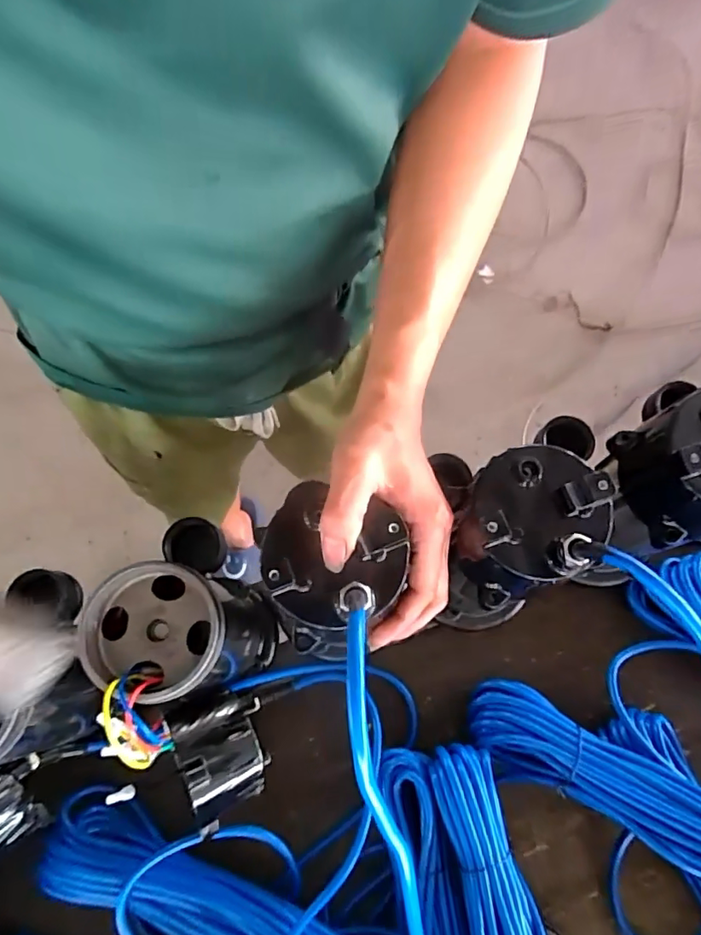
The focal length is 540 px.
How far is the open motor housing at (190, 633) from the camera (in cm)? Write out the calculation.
Edge pixels: (77, 636), (277, 636)
Real span ≈ 15.7 cm
Span in pixels = 277 − 77 = 200 px
Depth = focal length × real span / span in pixels = 540 × 15.7 / 200 = 42.4 cm
